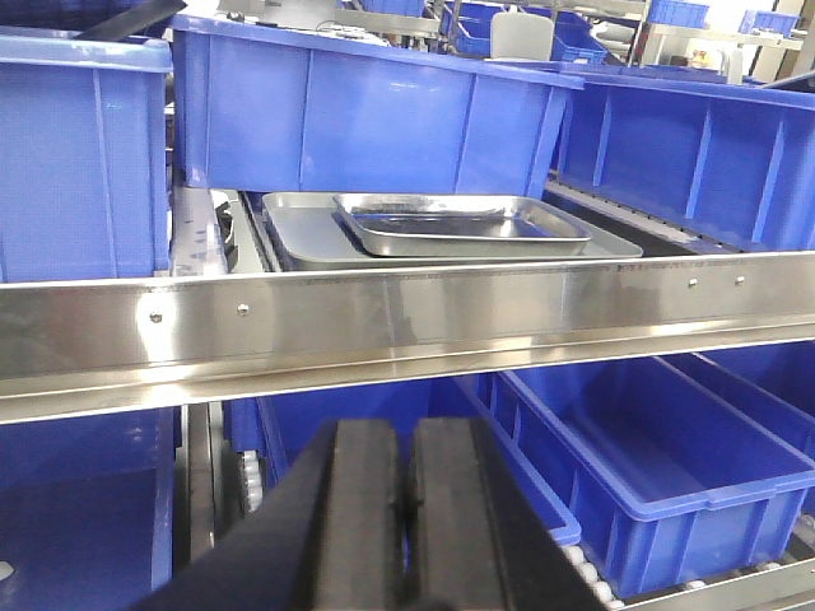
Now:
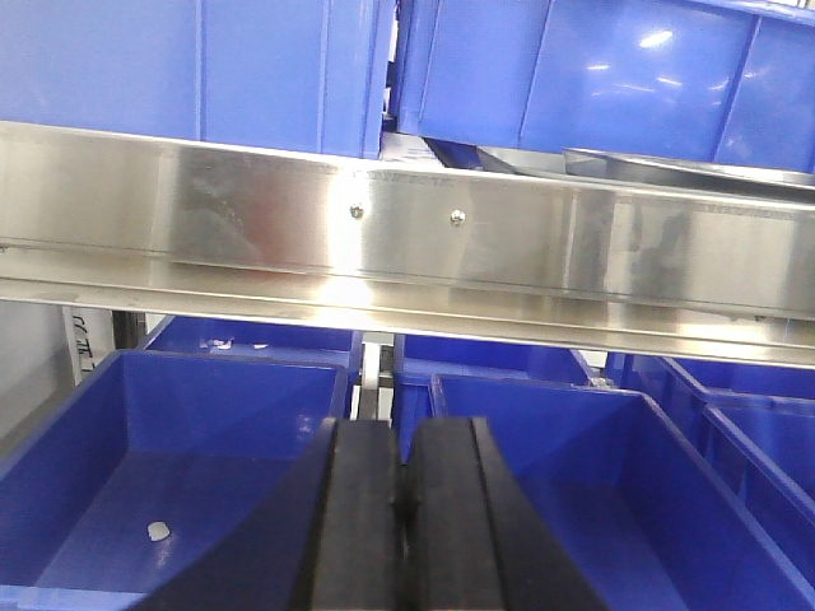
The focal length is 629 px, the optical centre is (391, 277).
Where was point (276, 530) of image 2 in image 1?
on the gripper
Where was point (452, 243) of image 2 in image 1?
[244, 329]
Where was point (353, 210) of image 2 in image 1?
[153, 317]
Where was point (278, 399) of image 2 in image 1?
[93, 426]
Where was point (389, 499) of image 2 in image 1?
on the gripper
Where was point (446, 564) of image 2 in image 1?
on the gripper
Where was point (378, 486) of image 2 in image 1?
on the gripper
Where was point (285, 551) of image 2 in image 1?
on the gripper
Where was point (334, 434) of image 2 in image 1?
on the gripper
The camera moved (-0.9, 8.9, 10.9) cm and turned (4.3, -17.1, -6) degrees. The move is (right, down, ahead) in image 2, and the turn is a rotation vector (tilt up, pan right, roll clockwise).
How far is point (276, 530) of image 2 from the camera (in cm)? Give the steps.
Same point in image 1: it moves with the camera, so can't triangulate
Estimated depth ≈ 8.1 cm
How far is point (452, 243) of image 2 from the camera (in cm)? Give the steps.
Same point in image 1: (244, 329)
Lens distortion: small
With the camera's turn undone = (244, 329) rotated by (-4.3, 17.1, 6) degrees = (427, 370)
Shift in y = 370 - 243 = 127 px
Pixels from centre = 370 - 277 = 93 px
Depth = (focal length · move down - pixels from centre · move ahead) / shift = (629 · 8.9 - 93 · 10.9) / 127 = (5598.1 - 1013.7) / 127 = 4584.4 / 127 = 36.1 cm
